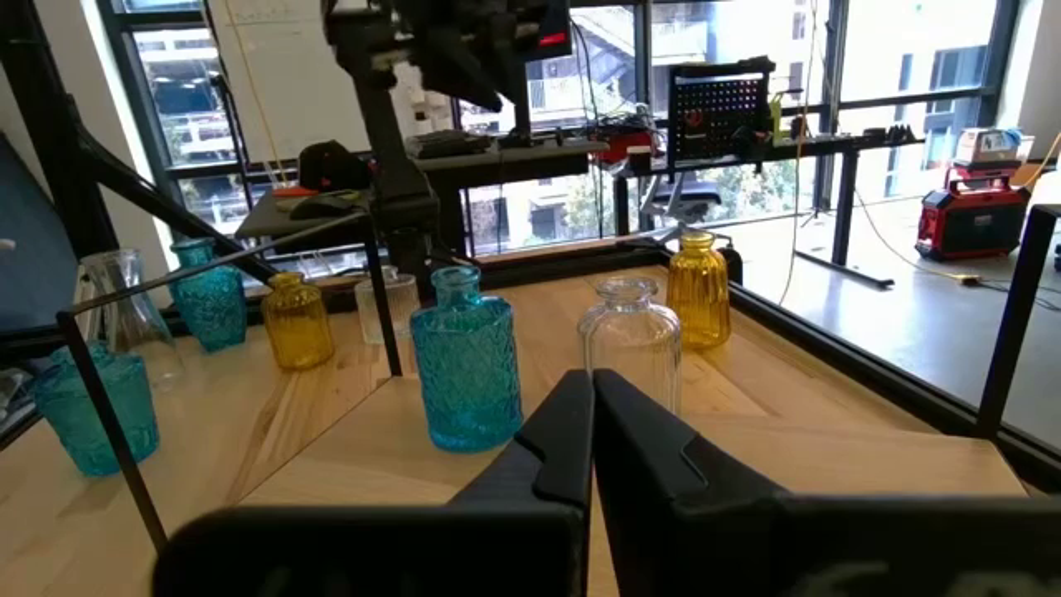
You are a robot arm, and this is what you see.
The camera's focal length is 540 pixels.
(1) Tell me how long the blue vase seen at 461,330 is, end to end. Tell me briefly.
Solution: Around 11 centimeters, longest side.
